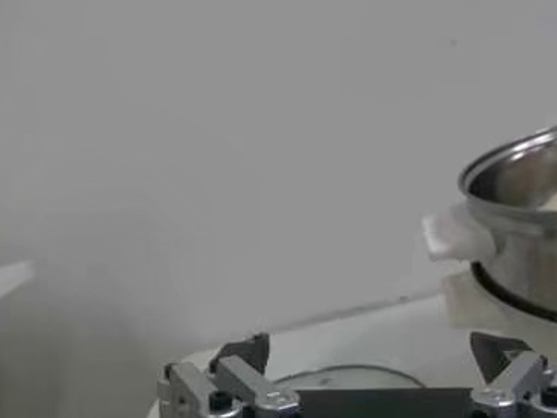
depth reading for point (391, 289): 70.3 centimeters.
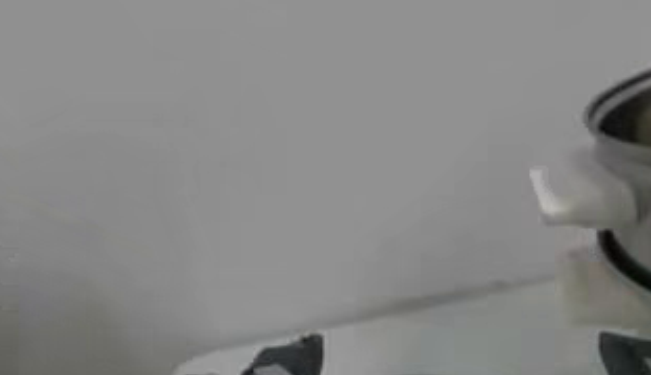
depth reading for point (608, 162): 32.4 centimeters.
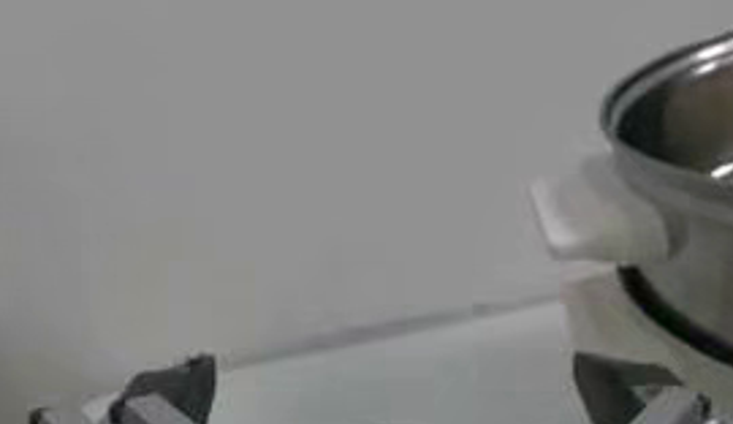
depth reading for point (50, 324): 73.8 centimeters.
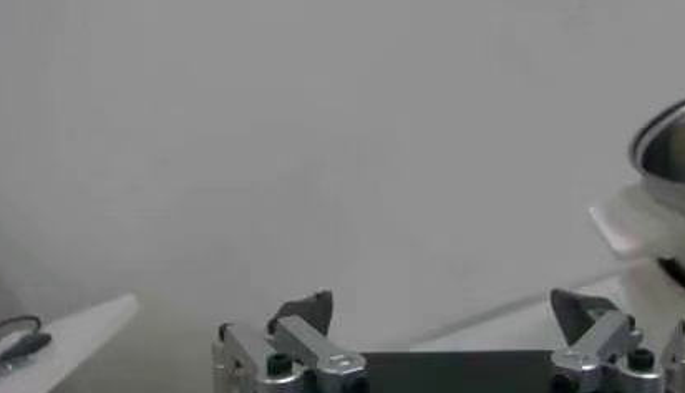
depth reading for point (533, 20): 56.9 centimeters.
